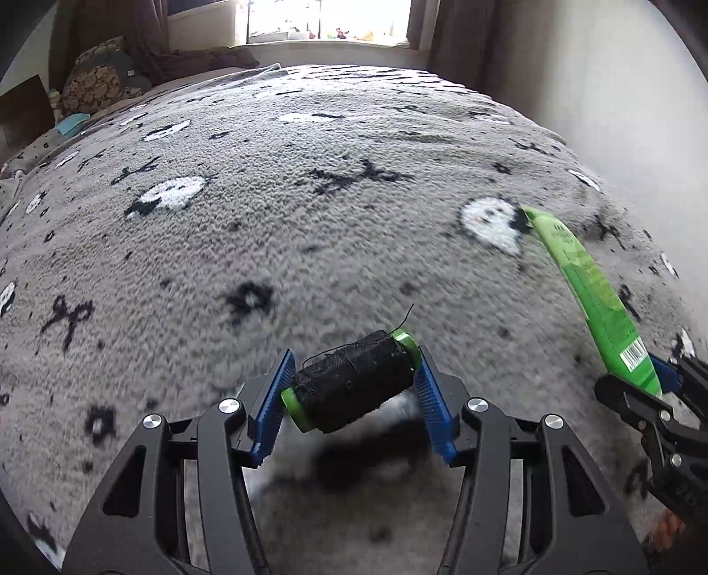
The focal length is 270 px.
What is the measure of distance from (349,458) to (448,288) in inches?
4.37

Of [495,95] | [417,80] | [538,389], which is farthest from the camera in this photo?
[495,95]

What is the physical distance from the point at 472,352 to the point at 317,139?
0.271 metres

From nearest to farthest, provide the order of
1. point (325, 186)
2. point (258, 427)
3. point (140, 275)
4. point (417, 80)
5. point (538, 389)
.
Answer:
point (258, 427), point (538, 389), point (140, 275), point (325, 186), point (417, 80)

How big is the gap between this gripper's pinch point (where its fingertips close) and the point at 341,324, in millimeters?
18

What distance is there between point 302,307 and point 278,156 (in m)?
0.183

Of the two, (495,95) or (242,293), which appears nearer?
(242,293)

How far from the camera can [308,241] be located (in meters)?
0.175

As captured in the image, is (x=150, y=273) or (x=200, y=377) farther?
(x=150, y=273)

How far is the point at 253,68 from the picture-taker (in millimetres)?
963

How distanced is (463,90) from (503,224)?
768 mm

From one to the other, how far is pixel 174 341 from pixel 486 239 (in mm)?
223

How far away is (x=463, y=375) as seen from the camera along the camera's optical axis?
0.126 metres

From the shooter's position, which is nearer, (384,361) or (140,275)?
(384,361)

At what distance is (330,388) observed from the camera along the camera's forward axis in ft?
0.289

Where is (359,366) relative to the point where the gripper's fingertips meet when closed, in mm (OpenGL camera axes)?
(2, 6, 37)

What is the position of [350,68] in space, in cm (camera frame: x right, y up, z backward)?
(-1.8, 81.2, -78.8)

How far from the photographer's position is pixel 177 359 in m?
0.118

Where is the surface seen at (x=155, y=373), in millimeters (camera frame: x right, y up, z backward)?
(-106, -47, -111)

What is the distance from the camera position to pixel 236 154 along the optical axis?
0.822ft

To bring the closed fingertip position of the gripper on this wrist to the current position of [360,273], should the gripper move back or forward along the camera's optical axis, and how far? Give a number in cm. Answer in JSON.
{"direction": "forward", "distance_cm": 3.2}

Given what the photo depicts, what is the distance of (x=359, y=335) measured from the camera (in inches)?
5.40

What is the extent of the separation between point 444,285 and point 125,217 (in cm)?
28.8

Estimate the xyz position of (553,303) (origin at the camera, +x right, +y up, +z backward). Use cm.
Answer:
(14.3, -1.3, -15.8)

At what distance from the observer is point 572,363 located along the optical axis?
0.422ft

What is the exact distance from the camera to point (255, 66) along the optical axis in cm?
96.3

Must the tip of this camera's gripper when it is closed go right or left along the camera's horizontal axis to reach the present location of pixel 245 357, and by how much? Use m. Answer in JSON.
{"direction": "left", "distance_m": 0.054}
